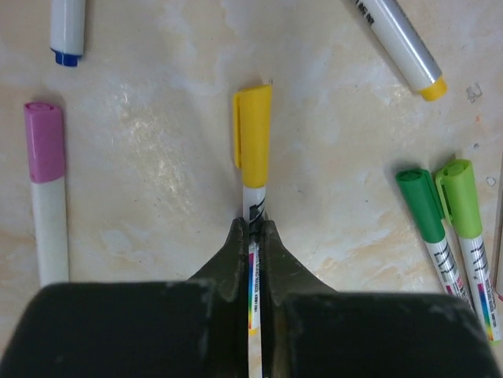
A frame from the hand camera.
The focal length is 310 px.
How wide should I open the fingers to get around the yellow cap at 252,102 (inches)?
Around 0.5in
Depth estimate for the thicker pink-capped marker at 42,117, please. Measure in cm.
Around 11.5cm
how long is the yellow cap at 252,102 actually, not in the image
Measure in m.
Around 0.041m
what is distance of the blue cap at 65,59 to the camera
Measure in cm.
Around 10.5cm
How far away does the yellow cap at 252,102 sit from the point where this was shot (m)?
Around 0.112m
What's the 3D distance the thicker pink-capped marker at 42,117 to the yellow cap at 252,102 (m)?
Around 0.080m
